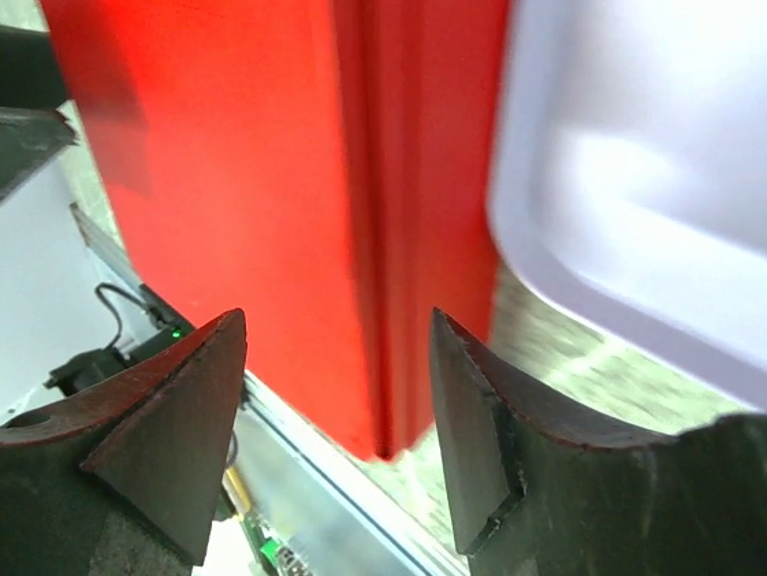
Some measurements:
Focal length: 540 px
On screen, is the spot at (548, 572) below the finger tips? yes
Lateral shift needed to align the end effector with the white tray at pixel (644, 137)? right: 0.084 m
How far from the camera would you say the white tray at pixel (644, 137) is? approx. 0.144 m
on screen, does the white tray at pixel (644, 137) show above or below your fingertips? above
